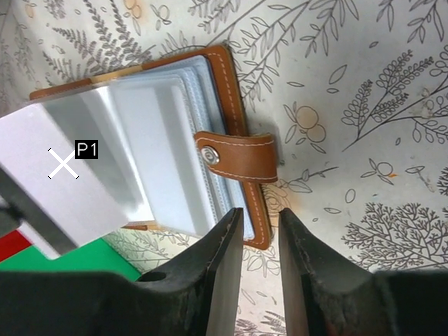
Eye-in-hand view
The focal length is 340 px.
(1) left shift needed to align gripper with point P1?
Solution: Yes
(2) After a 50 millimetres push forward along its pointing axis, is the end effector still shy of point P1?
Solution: No
